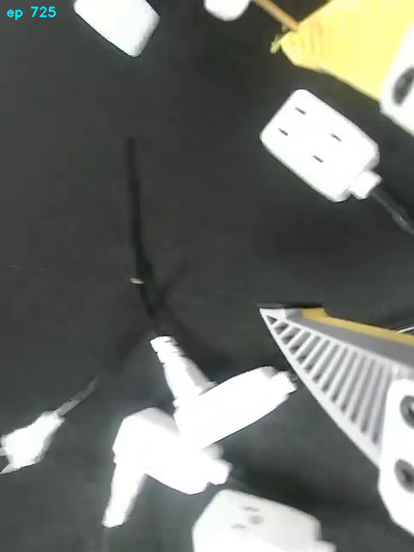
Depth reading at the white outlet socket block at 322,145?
~6.9 in.
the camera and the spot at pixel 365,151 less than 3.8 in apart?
No.
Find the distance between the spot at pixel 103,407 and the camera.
~9.1 in.
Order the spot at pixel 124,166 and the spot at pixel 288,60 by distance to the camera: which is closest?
The spot at pixel 288,60.
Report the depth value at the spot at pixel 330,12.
~3.6 in.
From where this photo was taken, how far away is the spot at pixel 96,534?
~9.0 in.
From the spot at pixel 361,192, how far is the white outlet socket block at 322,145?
~1.1 in.
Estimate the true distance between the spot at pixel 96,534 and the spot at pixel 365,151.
~9.8 in.
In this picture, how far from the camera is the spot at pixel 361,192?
~6.8 in.
